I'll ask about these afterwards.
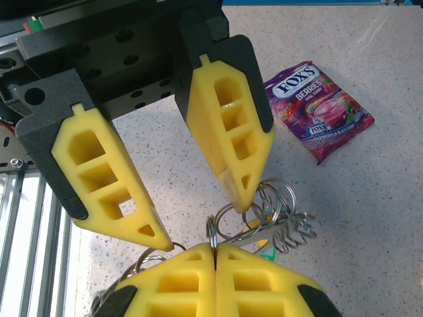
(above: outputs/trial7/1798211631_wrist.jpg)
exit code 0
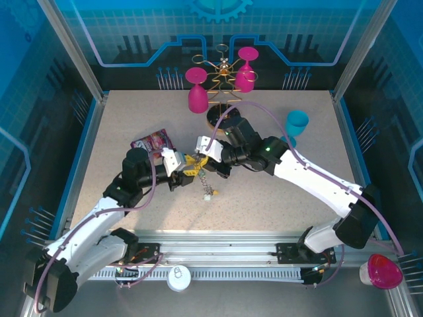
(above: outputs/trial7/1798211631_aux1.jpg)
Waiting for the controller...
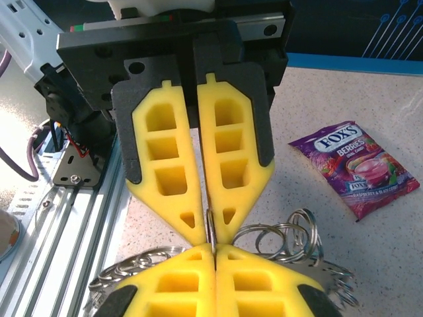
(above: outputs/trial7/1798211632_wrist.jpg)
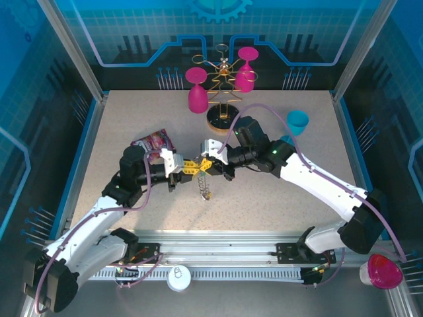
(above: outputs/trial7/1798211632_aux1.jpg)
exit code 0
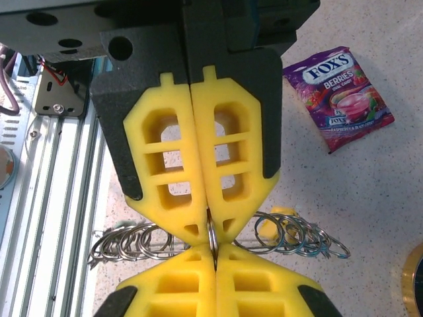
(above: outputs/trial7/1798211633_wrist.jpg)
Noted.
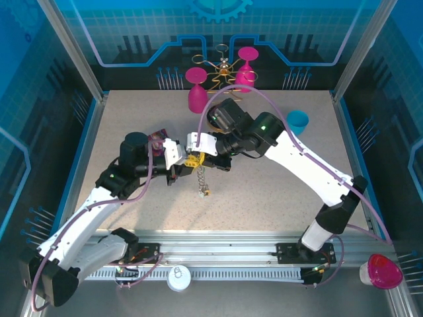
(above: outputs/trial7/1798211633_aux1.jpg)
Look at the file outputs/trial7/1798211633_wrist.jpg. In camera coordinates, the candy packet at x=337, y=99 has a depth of 41.1 centimeters.
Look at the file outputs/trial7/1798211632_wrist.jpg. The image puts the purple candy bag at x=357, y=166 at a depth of 40.4 centimeters.
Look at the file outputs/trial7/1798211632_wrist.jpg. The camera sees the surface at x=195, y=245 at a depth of 9.2 centimeters.
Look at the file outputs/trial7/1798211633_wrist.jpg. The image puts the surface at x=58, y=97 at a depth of 38.4 centimeters.
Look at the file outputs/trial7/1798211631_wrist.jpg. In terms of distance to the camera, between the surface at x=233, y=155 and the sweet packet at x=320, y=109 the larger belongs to the sweet packet at x=320, y=109.
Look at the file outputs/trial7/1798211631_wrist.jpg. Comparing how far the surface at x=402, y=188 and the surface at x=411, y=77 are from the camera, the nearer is the surface at x=402, y=188.
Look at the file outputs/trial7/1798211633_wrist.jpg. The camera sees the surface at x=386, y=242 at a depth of 39.4 centimeters.
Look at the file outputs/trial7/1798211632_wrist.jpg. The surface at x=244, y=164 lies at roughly 9.7 centimeters from the camera.
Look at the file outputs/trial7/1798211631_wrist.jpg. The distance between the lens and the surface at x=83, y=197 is 9.1 centimeters.
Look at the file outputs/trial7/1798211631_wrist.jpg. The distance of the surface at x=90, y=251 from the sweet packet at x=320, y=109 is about 37.9 centimeters.
